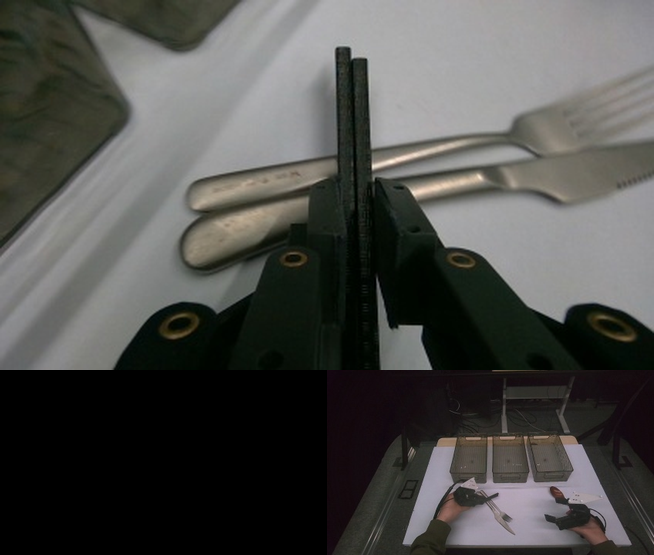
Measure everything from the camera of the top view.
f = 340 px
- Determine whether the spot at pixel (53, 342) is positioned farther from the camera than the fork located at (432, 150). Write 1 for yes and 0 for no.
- 0
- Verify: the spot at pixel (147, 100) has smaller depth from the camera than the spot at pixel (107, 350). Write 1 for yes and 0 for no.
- 0
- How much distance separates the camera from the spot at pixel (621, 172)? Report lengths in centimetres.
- 13.8 centimeters.
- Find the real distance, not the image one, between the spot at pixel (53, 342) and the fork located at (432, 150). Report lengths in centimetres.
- 13.8 centimeters.
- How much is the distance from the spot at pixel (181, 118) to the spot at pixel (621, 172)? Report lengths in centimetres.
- 18.1 centimeters.
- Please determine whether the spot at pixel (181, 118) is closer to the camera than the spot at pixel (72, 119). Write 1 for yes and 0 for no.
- 0
